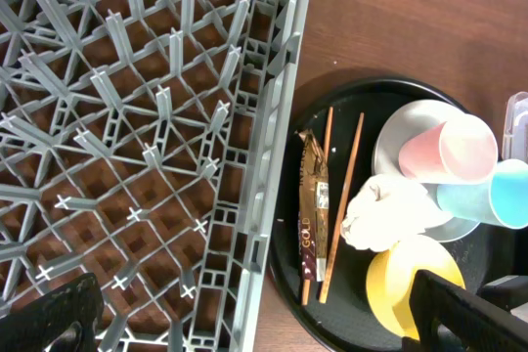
fingertip plane to the small pale blue cup at (500, 201) (cm): 24.1
side shift to align with the white tissue (cm; count left as positive): -14.6
remaining TCP advance to the pink cup at (448, 155) (cm): 24.0
L/R of the small pale blue cup at (500, 201) w.r.t. gripper: right
